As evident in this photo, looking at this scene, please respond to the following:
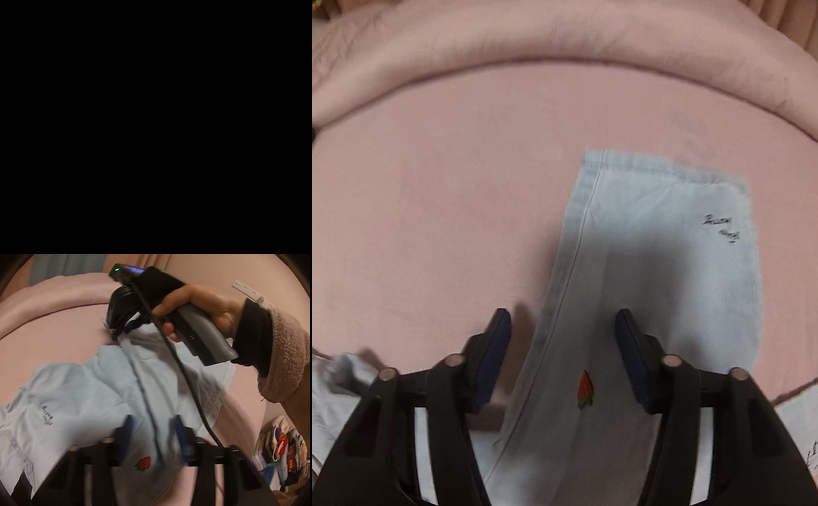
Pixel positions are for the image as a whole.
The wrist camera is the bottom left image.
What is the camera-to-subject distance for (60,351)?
137 millimetres

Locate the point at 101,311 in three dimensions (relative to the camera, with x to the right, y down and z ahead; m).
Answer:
(-0.134, -0.191, 0.242)

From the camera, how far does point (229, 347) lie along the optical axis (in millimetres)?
99

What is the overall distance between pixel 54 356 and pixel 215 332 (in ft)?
0.699

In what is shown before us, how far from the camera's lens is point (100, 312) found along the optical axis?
238mm

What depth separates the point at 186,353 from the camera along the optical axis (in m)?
0.227

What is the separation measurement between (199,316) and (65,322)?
26.5 centimetres

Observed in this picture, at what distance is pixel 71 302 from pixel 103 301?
3.76 inches

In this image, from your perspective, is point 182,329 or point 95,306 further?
point 95,306

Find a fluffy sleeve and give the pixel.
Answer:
[287,363]

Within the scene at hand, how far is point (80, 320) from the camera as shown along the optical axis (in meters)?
0.198

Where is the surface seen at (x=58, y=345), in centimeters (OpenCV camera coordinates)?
(-15.9, -6.8, 14.2)

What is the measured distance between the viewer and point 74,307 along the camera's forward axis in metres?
0.220

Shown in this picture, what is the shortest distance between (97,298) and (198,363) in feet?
1.040

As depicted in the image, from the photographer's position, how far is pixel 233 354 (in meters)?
0.099

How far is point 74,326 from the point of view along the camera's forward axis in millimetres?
181
